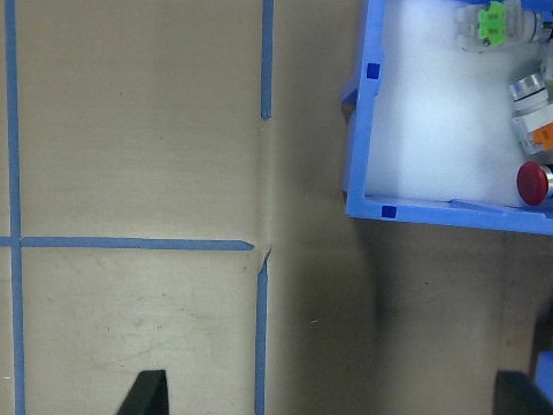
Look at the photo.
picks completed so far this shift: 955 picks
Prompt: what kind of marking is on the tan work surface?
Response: It's marked with straight strips of blue tape that form a rough grid.

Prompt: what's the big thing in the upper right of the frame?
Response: a blue tray with a white bottom

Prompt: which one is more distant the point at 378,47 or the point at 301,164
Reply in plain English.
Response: Depth comparison of the point at 378,47 and the point at 301,164: the farther is the point at 301,164.

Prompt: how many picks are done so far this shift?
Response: 955 picks

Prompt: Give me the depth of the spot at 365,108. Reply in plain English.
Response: From where the picture was taken, the spot at 365,108 is about 14.6in away.

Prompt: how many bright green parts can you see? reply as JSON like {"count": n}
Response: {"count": 1}

